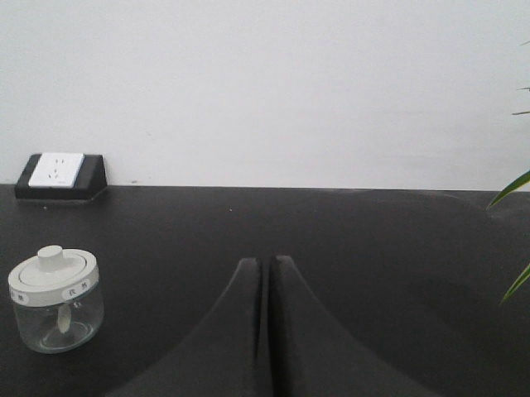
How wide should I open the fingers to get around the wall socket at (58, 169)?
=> approx. 8.8 centimeters
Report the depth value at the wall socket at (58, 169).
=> approx. 81.8 centimeters
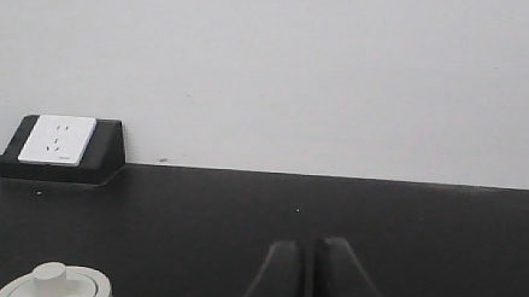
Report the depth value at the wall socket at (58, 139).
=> approx. 85.2 centimeters
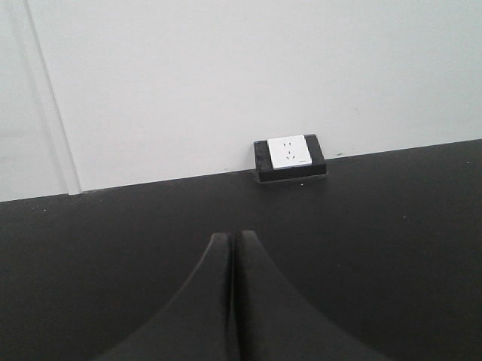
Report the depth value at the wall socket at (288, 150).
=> approx. 83.0 centimeters
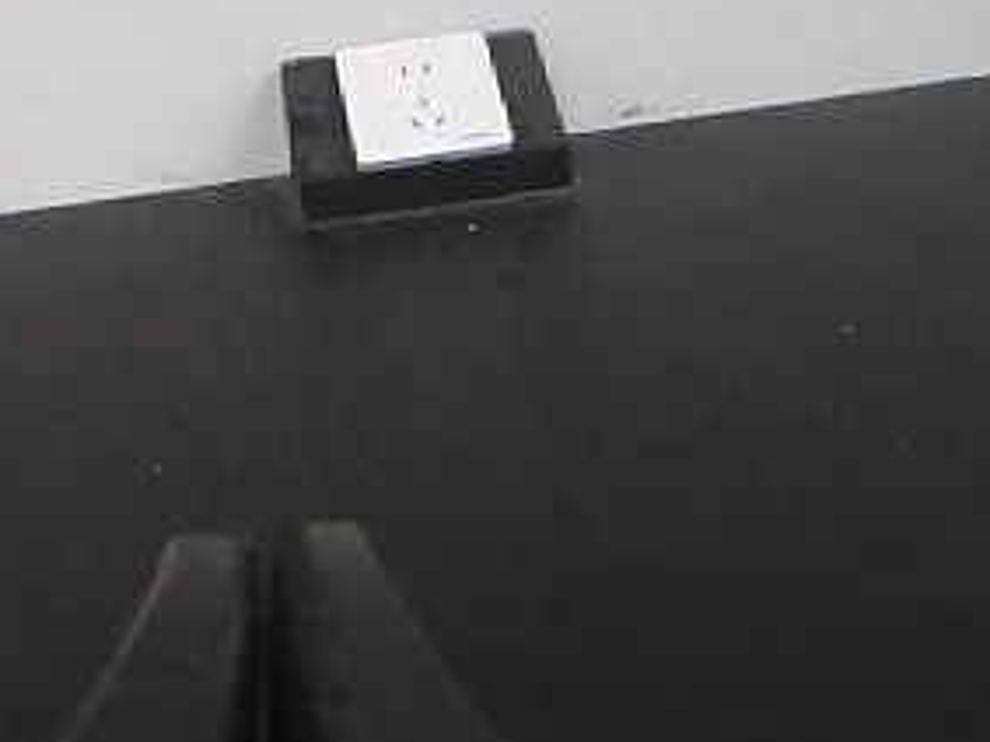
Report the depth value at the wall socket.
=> approx. 94.0 centimeters
